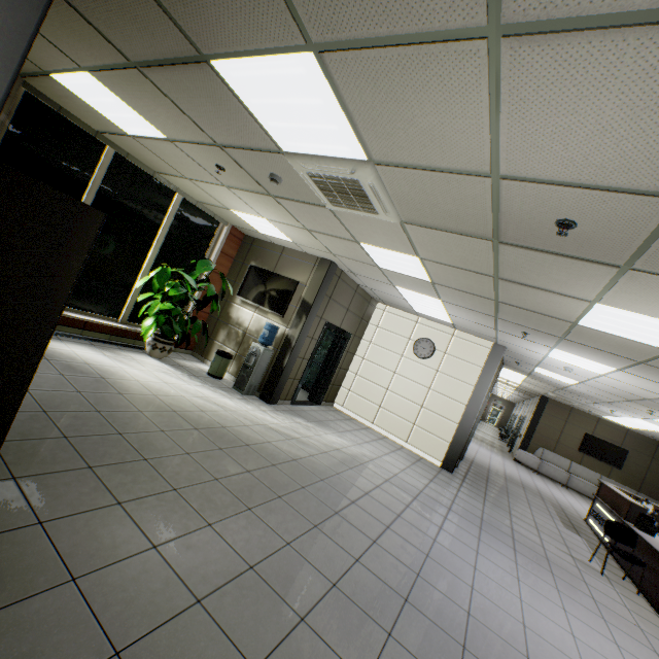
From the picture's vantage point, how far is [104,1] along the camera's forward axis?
2256mm

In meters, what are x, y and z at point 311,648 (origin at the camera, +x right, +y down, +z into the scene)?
(-0.11, 1.98, 2.05)

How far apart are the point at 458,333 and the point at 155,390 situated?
22.8 ft

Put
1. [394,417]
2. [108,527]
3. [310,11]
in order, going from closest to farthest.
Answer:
1. [310,11]
2. [108,527]
3. [394,417]

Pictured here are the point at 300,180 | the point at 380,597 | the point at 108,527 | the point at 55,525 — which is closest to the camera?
the point at 55,525

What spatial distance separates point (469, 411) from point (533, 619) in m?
4.84

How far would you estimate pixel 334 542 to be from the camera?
3211mm

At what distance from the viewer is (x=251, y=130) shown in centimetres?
310

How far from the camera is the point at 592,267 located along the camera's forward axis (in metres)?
2.87

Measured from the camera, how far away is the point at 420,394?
856 centimetres

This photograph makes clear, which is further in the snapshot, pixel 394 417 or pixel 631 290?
pixel 394 417

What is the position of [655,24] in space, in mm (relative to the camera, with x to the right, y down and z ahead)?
(1154, -1081, 1167)

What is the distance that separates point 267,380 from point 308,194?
4185 mm

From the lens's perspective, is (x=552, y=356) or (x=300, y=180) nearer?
(x=300, y=180)

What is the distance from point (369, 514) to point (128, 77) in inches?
210

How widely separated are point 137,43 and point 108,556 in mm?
3672

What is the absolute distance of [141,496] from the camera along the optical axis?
2688 millimetres

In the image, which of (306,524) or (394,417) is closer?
(306,524)

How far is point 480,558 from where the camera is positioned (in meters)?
4.20

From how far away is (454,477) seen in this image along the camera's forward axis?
7.62 meters

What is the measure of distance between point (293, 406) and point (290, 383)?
2.11 feet

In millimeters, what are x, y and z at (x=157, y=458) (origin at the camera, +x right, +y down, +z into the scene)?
(-1725, 1292, 3295)

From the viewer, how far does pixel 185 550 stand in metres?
2.36
